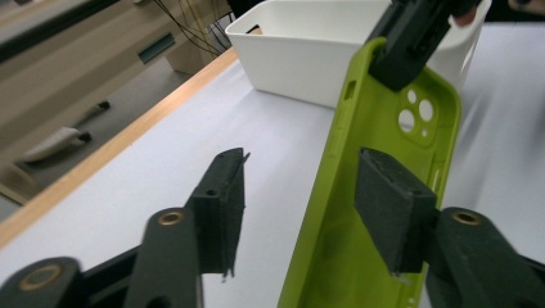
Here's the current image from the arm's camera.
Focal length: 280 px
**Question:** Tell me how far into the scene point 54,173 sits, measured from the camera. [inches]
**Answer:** 62.7

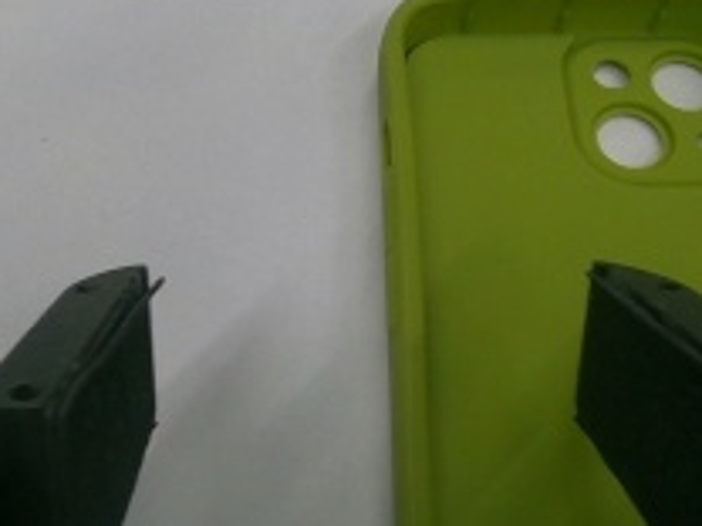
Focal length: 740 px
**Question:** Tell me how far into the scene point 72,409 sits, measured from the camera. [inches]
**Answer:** 2.6

